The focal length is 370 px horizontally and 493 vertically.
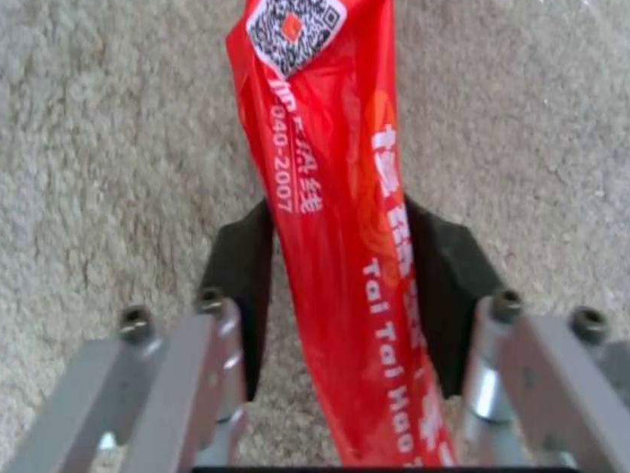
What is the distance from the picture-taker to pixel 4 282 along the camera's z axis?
12.7 cm

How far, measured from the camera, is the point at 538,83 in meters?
0.134

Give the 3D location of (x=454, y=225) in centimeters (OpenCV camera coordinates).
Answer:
(3.9, -0.2, 10.5)

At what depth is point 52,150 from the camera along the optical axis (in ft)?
0.417

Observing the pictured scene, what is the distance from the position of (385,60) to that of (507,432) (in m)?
0.074

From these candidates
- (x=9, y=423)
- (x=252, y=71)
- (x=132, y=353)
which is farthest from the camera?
(x=9, y=423)

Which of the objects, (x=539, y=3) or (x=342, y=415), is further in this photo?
(x=539, y=3)

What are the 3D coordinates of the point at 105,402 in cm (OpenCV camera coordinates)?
(-3.9, 2.3, 6.8)

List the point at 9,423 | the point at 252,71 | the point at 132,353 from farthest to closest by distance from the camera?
1. the point at 9,423
2. the point at 252,71
3. the point at 132,353

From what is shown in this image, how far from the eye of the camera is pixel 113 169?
12.8 cm

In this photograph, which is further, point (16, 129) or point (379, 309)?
point (16, 129)

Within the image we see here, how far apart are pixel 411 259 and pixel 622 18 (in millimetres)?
109

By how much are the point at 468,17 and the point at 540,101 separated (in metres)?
0.035

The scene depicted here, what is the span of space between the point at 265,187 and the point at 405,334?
0.050 meters

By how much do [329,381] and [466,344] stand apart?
3.9 centimetres

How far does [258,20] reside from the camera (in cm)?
9.7

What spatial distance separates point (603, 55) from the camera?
0.441 ft

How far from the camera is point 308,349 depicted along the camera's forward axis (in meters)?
0.108

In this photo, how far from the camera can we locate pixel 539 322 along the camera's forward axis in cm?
7.3

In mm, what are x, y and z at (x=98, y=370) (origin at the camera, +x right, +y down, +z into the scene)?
(-41, 19, 69)

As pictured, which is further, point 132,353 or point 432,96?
point 432,96

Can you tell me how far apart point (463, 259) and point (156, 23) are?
0.118 m

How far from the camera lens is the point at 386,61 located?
97mm
